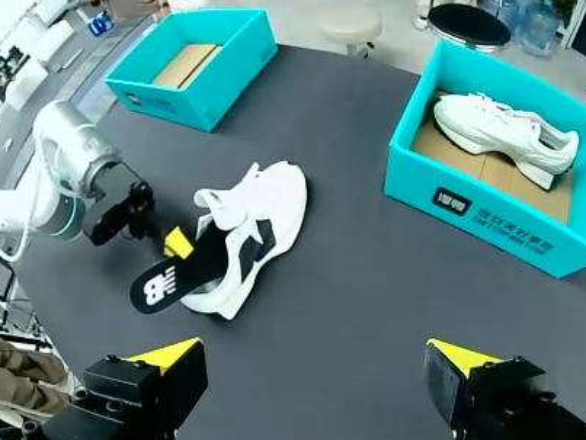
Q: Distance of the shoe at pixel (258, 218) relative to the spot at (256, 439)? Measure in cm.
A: The distance is about 36.4 centimeters.
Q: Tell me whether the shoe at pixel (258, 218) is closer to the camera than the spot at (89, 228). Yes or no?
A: No.
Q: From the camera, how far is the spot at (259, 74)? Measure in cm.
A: The depth is 69.9 centimeters.
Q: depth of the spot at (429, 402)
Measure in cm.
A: Roughly 37.0 centimeters.
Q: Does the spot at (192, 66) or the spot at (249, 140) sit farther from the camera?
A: The spot at (192, 66), I'd say.
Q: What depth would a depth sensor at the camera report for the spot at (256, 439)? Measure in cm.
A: Its depth is about 40.4 centimeters.
